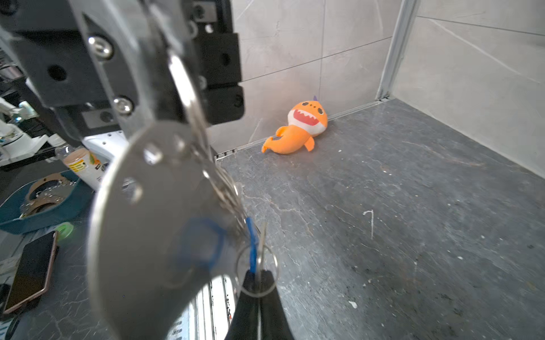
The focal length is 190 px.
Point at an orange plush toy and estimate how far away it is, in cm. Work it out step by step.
Pixel: (307, 117)
Endpoints: (282, 153), (321, 106)
Span in pixels = √((321 − 282)² + (153 − 106)²) = 61 px
Real span ≈ 18.5 cm
Distance = focal length × real span / span in pixels = 190 × 18.5 / 61 = 57.6 cm
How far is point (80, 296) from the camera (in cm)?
41.2
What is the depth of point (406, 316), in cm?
30.9
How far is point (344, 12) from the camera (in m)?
0.573
